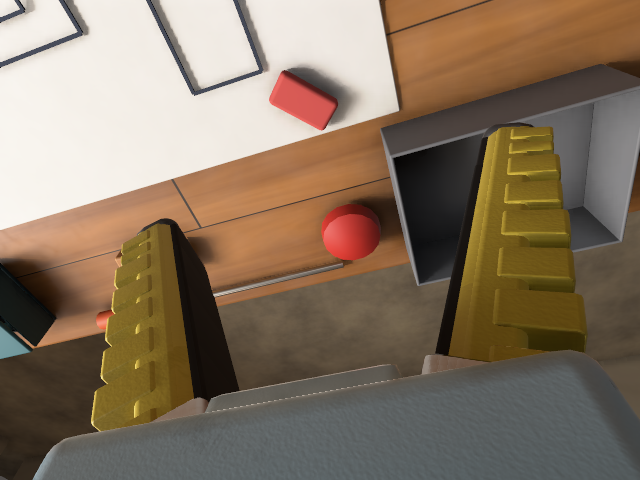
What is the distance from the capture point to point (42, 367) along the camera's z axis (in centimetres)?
176.8

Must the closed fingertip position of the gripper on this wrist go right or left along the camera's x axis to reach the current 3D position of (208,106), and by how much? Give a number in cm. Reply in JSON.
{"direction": "left", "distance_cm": 9.7}

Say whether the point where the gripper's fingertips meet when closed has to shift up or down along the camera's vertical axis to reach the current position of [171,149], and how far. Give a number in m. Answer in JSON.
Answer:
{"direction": "up", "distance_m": 0.071}

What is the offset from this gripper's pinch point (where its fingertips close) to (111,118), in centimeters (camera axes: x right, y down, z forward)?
(-18.2, -9.3, 19.2)

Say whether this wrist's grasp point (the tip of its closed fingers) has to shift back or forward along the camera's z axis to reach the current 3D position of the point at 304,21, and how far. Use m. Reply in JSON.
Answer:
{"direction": "forward", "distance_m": 0.149}

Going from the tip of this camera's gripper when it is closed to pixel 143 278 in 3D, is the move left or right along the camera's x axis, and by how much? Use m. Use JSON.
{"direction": "left", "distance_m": 0.053}

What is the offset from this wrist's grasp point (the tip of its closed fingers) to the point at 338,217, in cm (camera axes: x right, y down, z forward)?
(1.5, -1.0, 22.4)

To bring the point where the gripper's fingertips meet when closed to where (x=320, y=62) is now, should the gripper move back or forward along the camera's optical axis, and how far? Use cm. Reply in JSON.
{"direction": "forward", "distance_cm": 16.6}

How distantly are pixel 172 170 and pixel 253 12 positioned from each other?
6.12 inches

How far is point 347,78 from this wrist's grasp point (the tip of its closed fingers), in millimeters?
211

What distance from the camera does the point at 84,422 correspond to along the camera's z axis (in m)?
2.047

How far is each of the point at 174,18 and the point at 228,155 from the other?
4.40 inches

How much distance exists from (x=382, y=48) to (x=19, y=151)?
332 millimetres

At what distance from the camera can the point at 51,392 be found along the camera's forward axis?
1885 millimetres

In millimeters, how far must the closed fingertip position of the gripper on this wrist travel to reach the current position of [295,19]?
214

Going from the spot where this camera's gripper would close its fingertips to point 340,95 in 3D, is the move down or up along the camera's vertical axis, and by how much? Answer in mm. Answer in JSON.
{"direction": "up", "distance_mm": 109}

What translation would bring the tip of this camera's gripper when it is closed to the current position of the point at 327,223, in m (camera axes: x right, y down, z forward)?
(0.004, -0.005, 0.232)

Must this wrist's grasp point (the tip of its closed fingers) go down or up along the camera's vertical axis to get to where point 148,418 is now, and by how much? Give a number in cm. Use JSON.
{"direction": "down", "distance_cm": 4.4}

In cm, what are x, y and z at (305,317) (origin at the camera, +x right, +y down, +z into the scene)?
(-5.9, 31.5, 156.8)

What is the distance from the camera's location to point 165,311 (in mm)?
96
